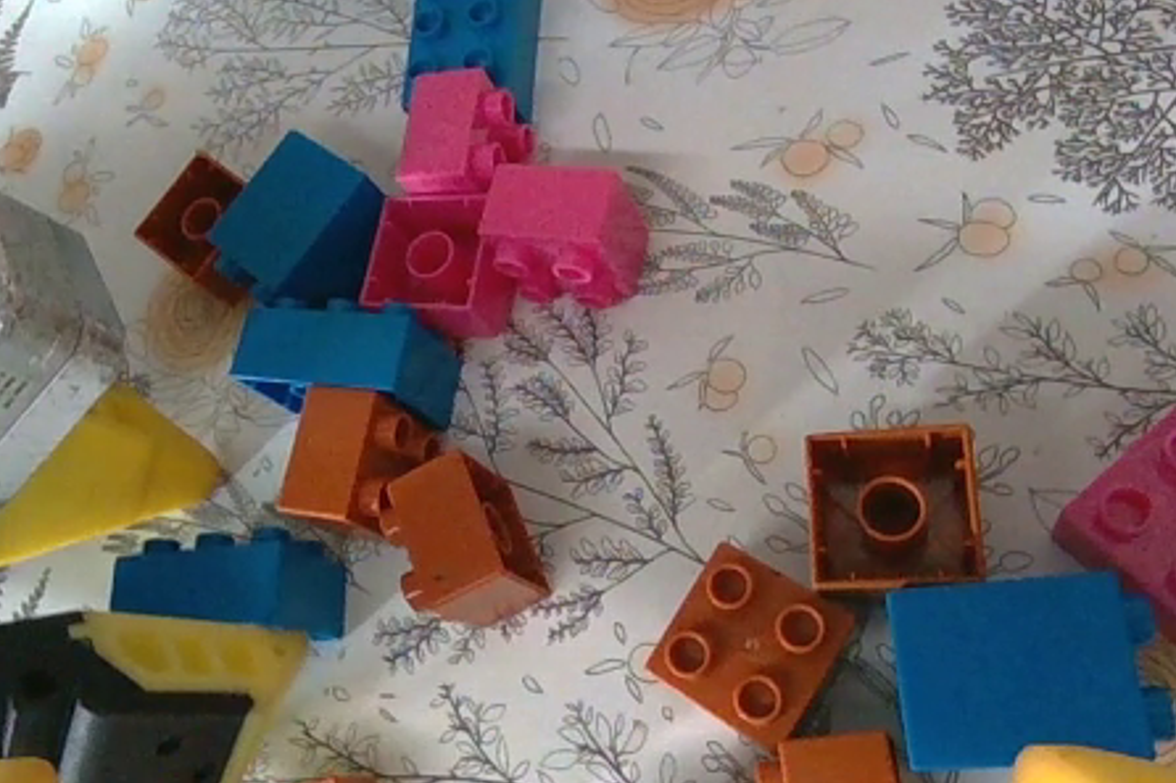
Suppose a caption reads 'the orange-brown lego at <755, 644> appears on the right side of the blue brick at <280, 583>'. Is the caption in error?
a: yes
b: no
Answer: b
If this image had been mistakenly mirrored left-to-right, on which side of the orange-brown lego at <755, 644> would the blue brick at <280, 583> appear, right or left?
a: left
b: right
Answer: b
If each half of the frame held a separate inventory, which half's inventory, right or left, would be missing the blue lego at <1011, 665>?
a: left
b: right
Answer: a
